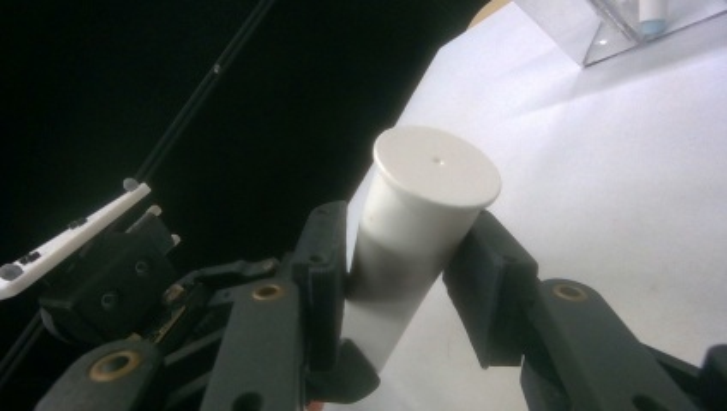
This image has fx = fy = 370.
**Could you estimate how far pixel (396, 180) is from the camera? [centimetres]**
7.3 cm

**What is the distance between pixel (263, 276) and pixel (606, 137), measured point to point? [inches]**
7.8 in

